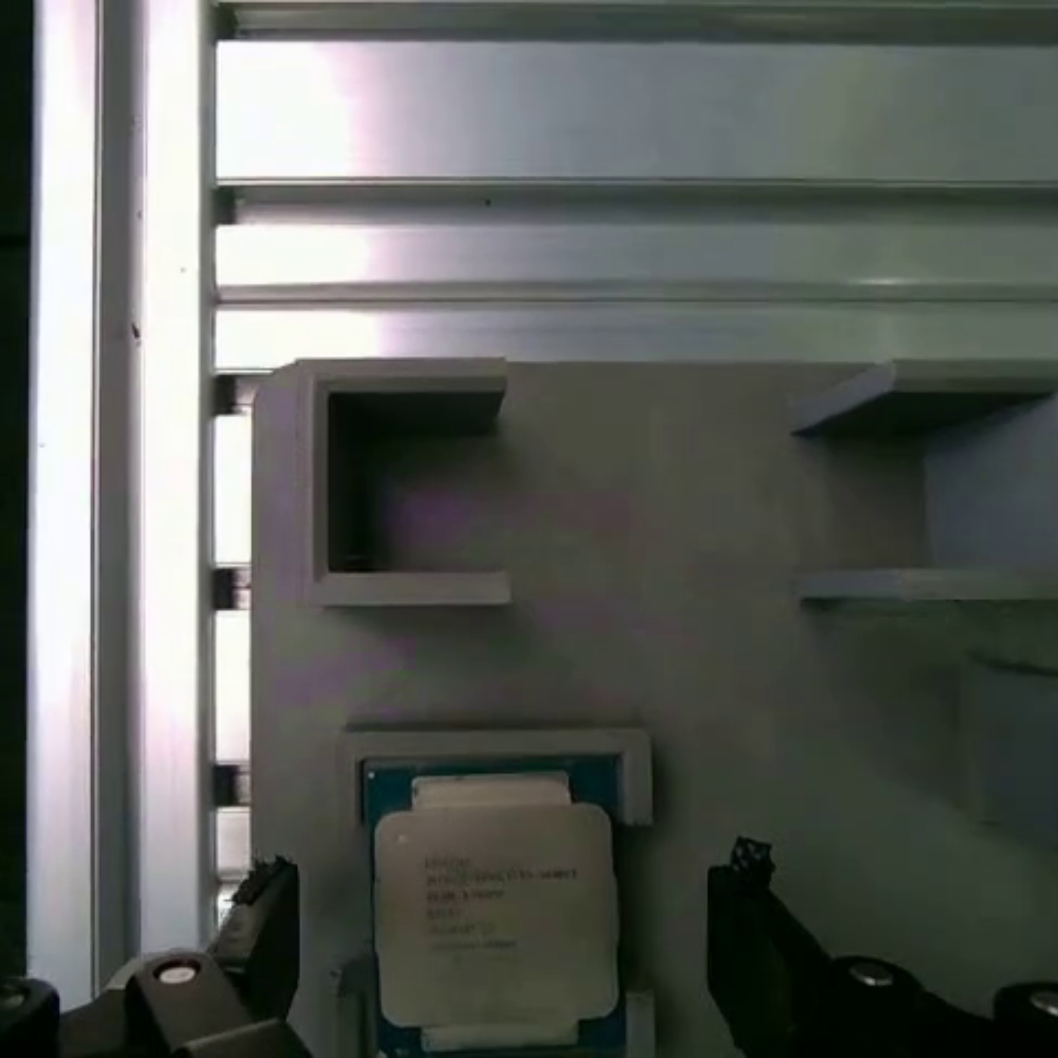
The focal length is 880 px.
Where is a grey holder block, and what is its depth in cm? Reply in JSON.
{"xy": [1012, 530], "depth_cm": 14.9}
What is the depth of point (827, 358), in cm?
18.4
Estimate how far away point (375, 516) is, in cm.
17.4
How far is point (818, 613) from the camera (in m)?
0.174
